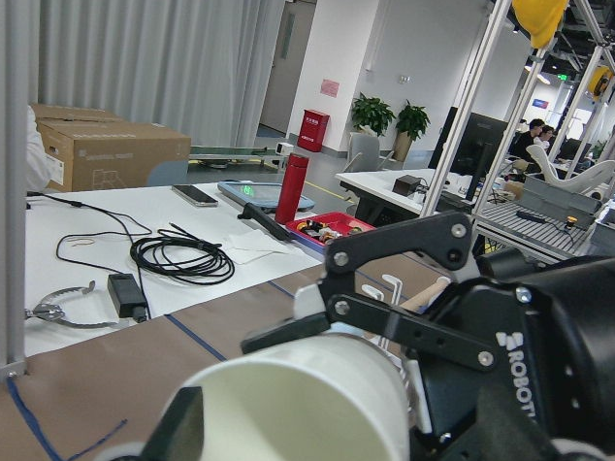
pixel 143,22 observed depth:
354 centimeters
lens-to-pixel 558,383 distance:
17 centimeters
pixel 427,360 depth value:
18 centimeters
